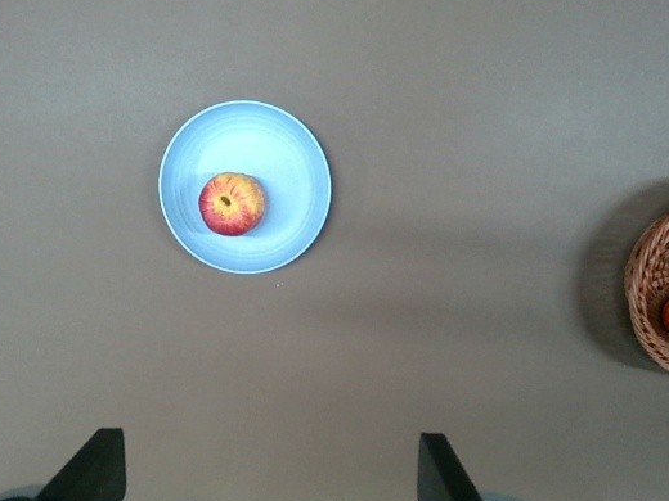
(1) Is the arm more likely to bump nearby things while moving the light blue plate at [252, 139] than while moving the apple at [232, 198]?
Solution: yes
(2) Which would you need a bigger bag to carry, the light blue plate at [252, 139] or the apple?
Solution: the light blue plate
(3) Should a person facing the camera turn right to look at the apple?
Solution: yes
